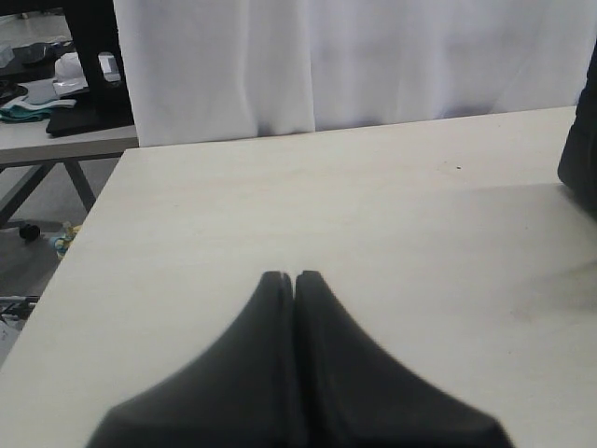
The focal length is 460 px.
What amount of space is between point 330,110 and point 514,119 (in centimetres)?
26.7

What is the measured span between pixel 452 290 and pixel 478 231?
0.308ft

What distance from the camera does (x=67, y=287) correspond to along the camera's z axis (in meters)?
0.42

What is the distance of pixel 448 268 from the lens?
1.333ft

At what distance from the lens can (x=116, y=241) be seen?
0.48 meters

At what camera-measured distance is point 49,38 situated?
4.320ft

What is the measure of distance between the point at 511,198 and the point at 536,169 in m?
0.08

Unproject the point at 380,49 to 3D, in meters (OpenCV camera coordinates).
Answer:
(0.115, -0.213, 0.638)

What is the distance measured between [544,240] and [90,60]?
2.252 ft

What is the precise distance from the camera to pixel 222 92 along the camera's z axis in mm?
640

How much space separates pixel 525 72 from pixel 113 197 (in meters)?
0.60

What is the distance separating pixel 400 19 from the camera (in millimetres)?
620

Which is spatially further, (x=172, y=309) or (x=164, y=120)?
(x=164, y=120)

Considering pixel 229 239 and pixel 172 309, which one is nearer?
pixel 172 309

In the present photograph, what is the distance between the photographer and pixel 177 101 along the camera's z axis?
643 mm

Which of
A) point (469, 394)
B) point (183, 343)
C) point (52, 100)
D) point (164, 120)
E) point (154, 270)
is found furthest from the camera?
point (52, 100)

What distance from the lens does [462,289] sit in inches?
15.07

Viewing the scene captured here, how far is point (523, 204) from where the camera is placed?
48.2cm

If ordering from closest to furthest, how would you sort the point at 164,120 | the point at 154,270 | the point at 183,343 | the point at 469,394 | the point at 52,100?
the point at 469,394, the point at 183,343, the point at 154,270, the point at 164,120, the point at 52,100

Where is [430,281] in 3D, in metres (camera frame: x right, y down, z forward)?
(0.114, 0.067, 0.394)

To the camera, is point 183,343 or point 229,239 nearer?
point 183,343

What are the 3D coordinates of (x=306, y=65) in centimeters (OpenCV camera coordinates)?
(1.3, -18.8, 62.9)

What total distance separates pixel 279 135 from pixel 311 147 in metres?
0.06
